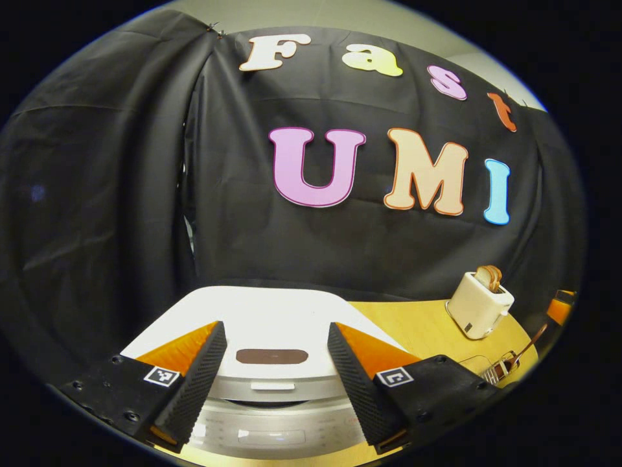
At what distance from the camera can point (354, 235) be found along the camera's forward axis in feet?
2.34

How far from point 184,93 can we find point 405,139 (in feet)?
2.62

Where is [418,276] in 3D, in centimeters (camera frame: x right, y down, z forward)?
(43.1, 18.8, 73.0)

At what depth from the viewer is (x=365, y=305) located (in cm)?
60.5

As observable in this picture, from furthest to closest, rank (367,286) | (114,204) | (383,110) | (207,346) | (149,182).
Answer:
(367,286) → (383,110) → (149,182) → (114,204) → (207,346)

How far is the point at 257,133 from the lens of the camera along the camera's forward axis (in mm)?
643

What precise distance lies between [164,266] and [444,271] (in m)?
1.04

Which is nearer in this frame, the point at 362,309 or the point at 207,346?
the point at 207,346

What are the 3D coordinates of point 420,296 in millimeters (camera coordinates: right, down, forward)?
(470, 289, 747)

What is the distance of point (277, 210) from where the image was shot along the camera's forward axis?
71.5cm

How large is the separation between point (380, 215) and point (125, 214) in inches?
31.48

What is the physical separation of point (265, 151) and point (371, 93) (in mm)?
473

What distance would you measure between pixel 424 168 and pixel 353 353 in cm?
72.2

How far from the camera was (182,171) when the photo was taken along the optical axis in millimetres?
576

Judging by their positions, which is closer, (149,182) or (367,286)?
(149,182)

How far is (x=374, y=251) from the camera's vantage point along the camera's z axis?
28.43 inches

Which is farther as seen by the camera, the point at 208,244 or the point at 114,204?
the point at 208,244

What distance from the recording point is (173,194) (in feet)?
1.79

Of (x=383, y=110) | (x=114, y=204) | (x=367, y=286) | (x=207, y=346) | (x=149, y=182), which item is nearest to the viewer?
(x=207, y=346)

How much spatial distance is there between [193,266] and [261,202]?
1.277 feet

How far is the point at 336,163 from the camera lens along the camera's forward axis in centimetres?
65.3

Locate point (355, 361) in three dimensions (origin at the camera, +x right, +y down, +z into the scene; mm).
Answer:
(27, 78, 91)

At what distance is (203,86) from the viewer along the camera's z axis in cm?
51.1
